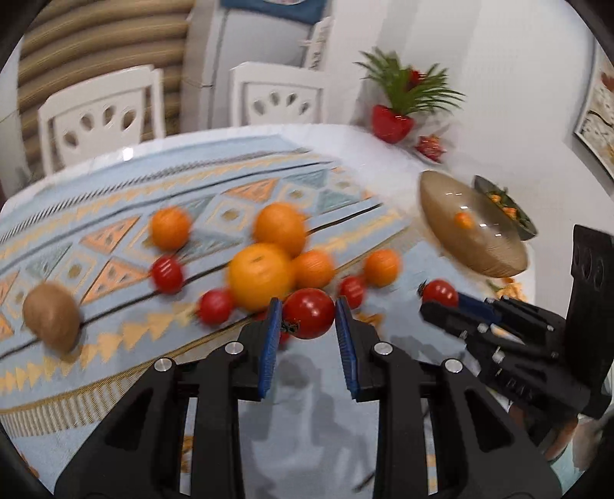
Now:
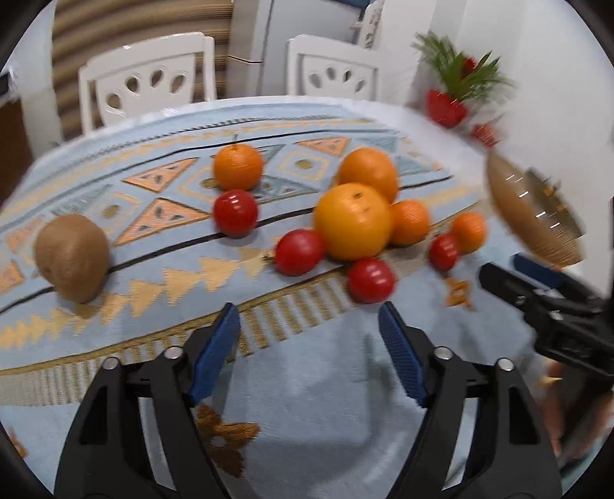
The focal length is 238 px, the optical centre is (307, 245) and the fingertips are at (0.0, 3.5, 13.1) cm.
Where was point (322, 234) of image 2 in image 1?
[233, 291]
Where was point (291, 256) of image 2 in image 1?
[209, 312]
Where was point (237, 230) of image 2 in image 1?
[169, 290]
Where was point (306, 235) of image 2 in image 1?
[220, 293]
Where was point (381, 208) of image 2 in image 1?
[280, 267]
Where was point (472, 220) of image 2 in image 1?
[384, 257]
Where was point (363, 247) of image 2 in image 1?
[267, 300]
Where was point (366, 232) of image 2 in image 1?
[268, 288]
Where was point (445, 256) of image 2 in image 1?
[350, 296]
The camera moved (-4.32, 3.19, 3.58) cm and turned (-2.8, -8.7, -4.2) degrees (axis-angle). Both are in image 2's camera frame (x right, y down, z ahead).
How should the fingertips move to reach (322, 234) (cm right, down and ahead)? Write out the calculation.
In image 1: (233, 291)
Lens distortion: too large to triangulate
Depth by eye ≈ 15.2 cm
Right of the camera = (x - centre x) * depth / focal length = (322 - 307) * 15.2 / 238 = 1.0 cm
Down from the camera = (y - centre y) * depth / focal length = (234 - 245) * 15.2 / 238 = -0.7 cm
From the fingertips = (right, down, depth) - fingertips = (1.0, -0.7, 15.2) - (0.0, 3.5, 13.1) = (1.0, -4.2, 2.1) cm
Between the fingers? no
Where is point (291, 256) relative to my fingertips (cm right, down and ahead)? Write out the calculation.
In image 1: (209, 312)
Lens distortion: too large to triangulate
Depth by eye ≈ 14.0 cm
Right of the camera = (x - centre x) * depth / focal length = (291 - 307) * 14.0 / 238 = -0.9 cm
Down from the camera = (y - centre y) * depth / focal length = (256 - 245) * 14.0 / 238 = 0.6 cm
From the fingertips = (right, down, depth) - fingertips = (-0.9, 0.6, 14.0) - (0.0, 3.5, 13.1) = (-0.9, -2.9, 0.9) cm
Between the fingers? no
